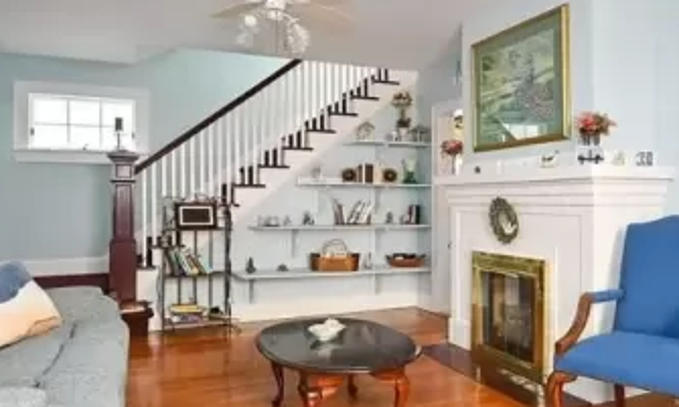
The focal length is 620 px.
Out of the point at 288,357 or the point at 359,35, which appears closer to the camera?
the point at 288,357

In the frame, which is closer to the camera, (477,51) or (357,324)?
(357,324)

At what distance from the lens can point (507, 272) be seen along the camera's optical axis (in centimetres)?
352

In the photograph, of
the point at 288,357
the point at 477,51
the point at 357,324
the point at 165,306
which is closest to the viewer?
the point at 288,357

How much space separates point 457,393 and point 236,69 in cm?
486

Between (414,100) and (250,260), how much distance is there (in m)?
2.28

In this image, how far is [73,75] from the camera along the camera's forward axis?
6587 mm

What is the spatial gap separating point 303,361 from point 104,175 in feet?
14.9

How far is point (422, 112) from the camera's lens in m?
6.32

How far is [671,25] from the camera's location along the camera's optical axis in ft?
10.0

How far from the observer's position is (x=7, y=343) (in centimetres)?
305

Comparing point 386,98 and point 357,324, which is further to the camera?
point 386,98

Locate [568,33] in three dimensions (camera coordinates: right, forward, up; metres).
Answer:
(1.28, 3.27, 0.95)

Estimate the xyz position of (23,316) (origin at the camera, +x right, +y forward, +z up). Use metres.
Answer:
(-1.42, 3.17, -0.52)

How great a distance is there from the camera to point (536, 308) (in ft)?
10.7

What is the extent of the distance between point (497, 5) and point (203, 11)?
6.49 ft

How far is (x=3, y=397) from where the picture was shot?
166 centimetres

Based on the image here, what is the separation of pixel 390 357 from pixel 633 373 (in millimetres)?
1027

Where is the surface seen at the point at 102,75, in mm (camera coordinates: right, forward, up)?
(-2299, 6680, 1290)

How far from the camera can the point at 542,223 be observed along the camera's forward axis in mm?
3321

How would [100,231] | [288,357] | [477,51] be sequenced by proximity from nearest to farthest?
1. [288,357]
2. [477,51]
3. [100,231]

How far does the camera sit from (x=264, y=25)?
4449 millimetres

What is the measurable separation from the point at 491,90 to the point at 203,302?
10.8 feet
